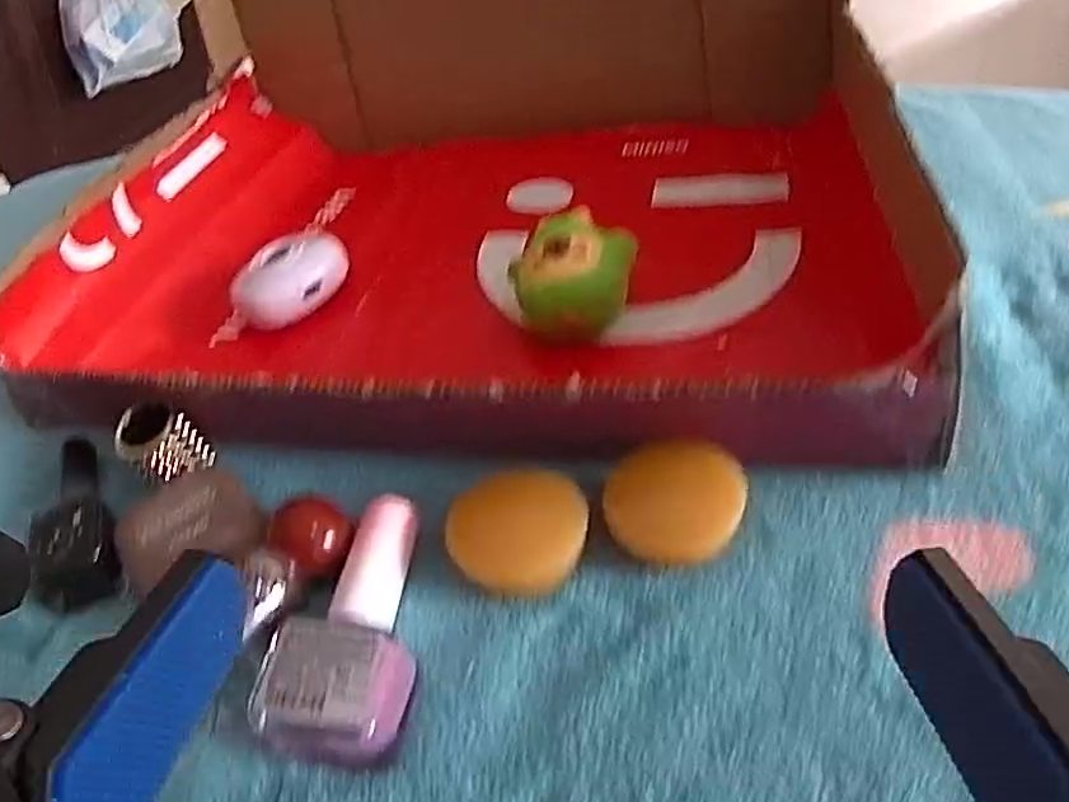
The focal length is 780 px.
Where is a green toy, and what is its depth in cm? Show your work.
Position in the image: (570, 280)
Opposite edges: (540, 338), (598, 226)
Span in the image = sqrt((598 - 540)^2 + (338 - 226)^2) = 126 px
Physical span: about 4.4 cm
Depth = focal length * physical span / span in the image = 780 * 4.4 / 126 = 27.2 cm
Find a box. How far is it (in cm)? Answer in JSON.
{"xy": [661, 61], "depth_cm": 40.7}
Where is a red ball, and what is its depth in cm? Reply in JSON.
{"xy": [308, 526], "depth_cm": 20.4}
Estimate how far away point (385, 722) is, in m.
0.16
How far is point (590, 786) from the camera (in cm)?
15.4
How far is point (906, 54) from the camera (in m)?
1.34
